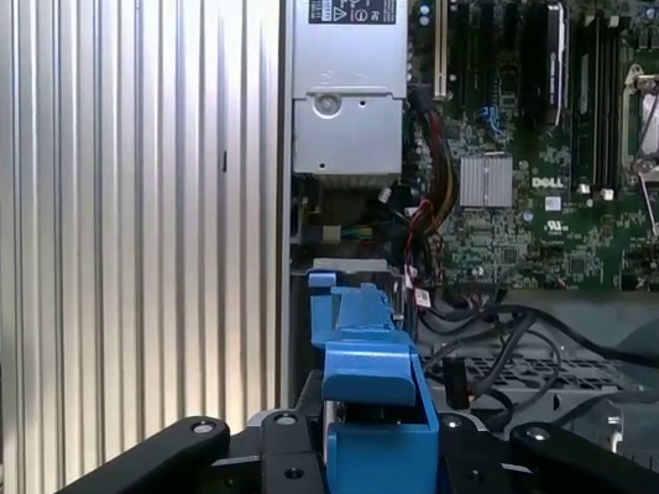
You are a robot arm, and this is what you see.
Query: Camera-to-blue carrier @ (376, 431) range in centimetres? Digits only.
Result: 10.6
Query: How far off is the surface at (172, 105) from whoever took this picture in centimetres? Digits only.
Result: 44.1
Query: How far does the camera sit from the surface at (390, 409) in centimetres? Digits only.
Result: 11.2
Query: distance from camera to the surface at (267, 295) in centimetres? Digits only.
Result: 44.6
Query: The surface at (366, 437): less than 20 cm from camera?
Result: yes
